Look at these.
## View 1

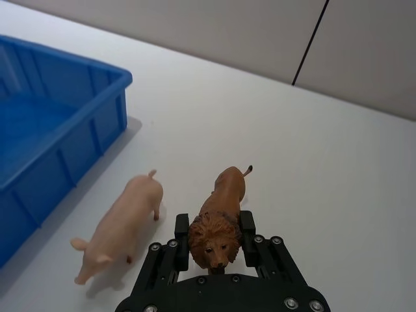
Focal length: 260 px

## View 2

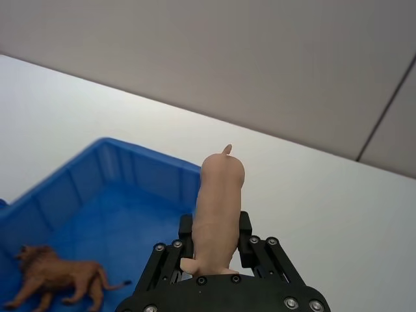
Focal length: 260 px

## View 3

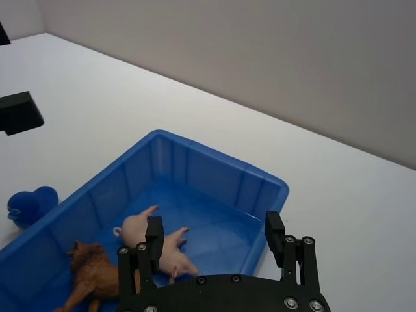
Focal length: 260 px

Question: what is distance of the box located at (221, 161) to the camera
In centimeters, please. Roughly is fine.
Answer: 29 centimetres.

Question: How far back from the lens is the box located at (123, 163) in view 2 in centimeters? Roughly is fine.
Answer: 35 centimetres.

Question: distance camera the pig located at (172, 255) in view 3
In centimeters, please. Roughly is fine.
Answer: 25 centimetres.

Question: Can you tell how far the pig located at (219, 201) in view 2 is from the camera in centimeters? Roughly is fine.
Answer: 15 centimetres.

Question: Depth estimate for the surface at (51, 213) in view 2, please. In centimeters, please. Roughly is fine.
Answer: 29 centimetres.

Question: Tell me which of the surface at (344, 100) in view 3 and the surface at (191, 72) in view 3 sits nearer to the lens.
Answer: The surface at (344, 100) in view 3.

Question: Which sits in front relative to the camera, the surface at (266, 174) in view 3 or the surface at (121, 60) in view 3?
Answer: The surface at (266, 174) in view 3.

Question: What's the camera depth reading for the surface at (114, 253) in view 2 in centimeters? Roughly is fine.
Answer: 29 centimetres.

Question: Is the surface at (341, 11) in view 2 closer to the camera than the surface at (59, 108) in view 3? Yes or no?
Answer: Yes.

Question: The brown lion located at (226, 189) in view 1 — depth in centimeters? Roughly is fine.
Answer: 18 centimetres.

